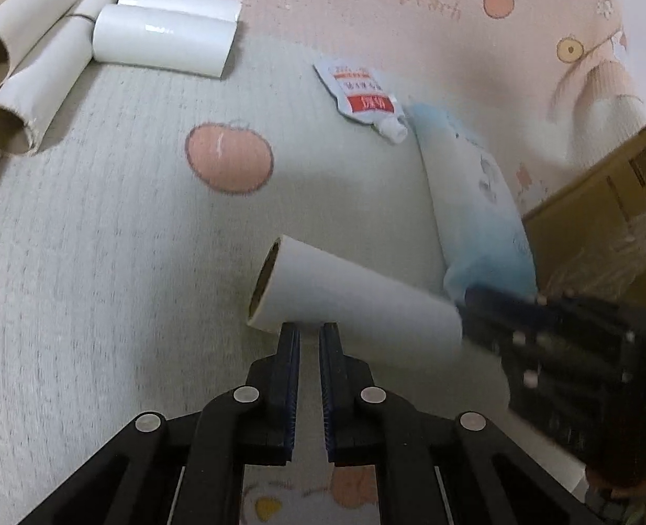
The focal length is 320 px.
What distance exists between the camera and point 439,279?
0.695 feet

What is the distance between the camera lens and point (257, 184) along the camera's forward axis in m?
0.177

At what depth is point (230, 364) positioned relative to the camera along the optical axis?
13.5 cm

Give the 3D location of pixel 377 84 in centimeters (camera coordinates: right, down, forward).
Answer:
(5.0, -15.8, 25.3)

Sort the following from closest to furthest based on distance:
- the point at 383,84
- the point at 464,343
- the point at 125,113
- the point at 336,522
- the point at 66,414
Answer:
the point at 66,414 < the point at 336,522 < the point at 125,113 < the point at 464,343 < the point at 383,84

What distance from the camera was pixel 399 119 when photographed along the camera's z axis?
0.828 feet

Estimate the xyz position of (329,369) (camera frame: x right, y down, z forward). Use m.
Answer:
(0.002, 0.033, 0.094)

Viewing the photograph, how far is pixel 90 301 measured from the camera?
11.5cm

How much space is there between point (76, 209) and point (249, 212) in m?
0.094

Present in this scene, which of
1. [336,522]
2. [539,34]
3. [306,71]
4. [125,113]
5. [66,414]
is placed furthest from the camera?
[539,34]

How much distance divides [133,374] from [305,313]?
0.080 m

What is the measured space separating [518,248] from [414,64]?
0.263 metres

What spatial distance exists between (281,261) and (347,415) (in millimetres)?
64

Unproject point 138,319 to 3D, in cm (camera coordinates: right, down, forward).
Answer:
(-8.1, 2.6, 12.4)

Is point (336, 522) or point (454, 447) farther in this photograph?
point (336, 522)

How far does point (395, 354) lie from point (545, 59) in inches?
22.89

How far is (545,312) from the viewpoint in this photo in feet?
0.475

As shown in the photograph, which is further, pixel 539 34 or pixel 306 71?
pixel 539 34

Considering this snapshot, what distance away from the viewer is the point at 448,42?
0.332m

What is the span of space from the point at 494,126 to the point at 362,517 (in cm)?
46.2

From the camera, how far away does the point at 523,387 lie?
0.104 m

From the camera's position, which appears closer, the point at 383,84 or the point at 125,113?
the point at 125,113

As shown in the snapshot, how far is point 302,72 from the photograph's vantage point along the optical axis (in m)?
0.234
